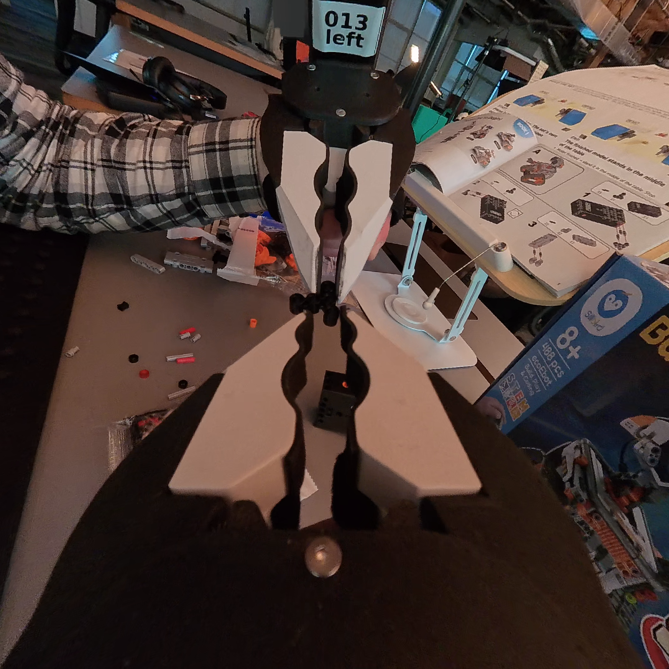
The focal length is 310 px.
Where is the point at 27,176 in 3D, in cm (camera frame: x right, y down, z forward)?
(-27.4, -14.0, 27.2)

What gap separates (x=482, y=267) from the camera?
0.346 m

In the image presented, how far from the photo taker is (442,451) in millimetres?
71

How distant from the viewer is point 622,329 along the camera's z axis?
0.754 ft

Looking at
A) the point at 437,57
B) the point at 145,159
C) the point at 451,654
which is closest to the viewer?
the point at 451,654

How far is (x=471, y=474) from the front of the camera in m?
0.066

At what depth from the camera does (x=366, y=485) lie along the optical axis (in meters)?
0.073

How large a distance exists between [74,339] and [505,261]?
16.22 inches

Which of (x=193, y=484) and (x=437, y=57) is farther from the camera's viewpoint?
(x=437, y=57)

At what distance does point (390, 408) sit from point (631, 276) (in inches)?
10.40

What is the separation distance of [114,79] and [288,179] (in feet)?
2.502

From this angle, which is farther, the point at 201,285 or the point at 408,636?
the point at 201,285

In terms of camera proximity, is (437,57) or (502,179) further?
(437,57)

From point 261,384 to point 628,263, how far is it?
0.295 metres

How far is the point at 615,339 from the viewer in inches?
9.18

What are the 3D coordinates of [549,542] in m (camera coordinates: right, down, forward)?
(0.038, 0.037, 0.055)

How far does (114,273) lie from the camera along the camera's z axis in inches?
13.37

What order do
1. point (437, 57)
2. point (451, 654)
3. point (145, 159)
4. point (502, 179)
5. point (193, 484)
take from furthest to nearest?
1. point (437, 57)
2. point (502, 179)
3. point (145, 159)
4. point (193, 484)
5. point (451, 654)

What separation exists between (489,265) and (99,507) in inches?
14.25

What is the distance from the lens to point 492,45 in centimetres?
185.0

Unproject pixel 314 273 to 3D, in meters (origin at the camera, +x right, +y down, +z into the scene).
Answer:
(-0.010, -0.030, 0.154)

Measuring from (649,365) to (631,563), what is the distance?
12.1cm

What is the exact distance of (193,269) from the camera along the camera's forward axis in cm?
39.1
